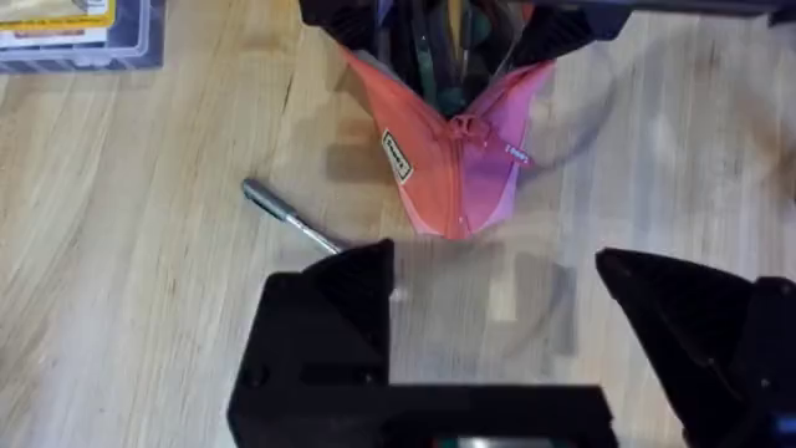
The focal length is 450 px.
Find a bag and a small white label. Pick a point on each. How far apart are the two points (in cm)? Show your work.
Bag: at (457, 157), depth ≈ 27.1 cm
Small white label: at (402, 167), depth ≈ 31.3 cm
Gap in the image plane ≈ 3.2 cm
Depth gap = 31.3 - 27.1 = 4.2 cm
Distance = sqrt(gap in the image plane^2 + depth gap^2) = sqrt(3.2^2 + 4.2^2) = 5.3 cm
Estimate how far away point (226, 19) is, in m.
0.378
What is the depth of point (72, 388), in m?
0.335
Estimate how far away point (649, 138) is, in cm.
36.0
